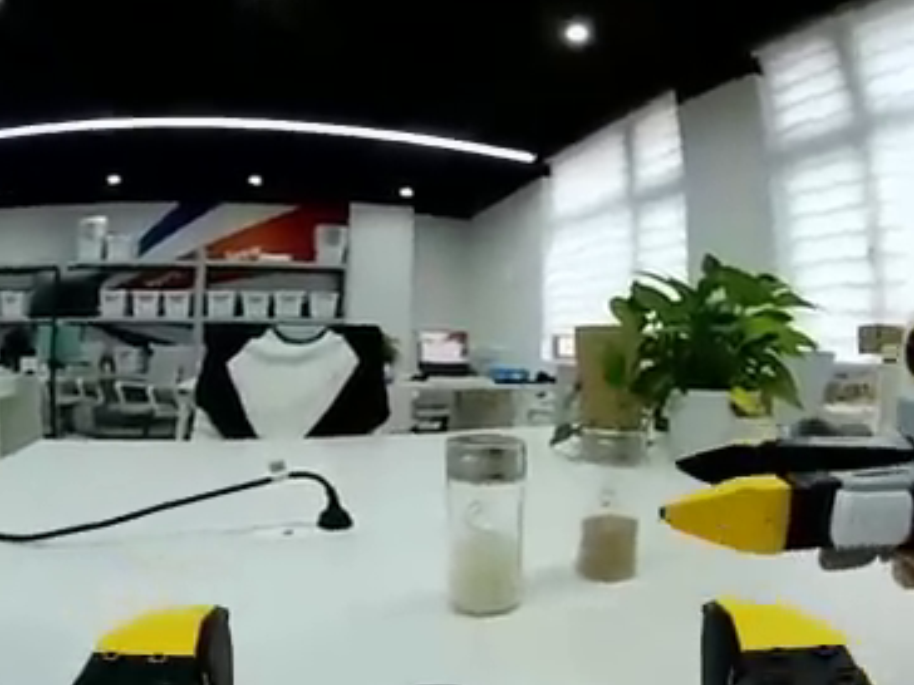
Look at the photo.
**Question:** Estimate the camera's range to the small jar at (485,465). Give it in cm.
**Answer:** 33.4 cm.

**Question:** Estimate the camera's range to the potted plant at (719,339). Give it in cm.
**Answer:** 80.7 cm.

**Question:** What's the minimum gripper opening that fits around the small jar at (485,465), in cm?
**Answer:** Around 4.7 cm, I'd say.

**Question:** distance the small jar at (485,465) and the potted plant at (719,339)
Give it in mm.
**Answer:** They're about 633 mm apart.

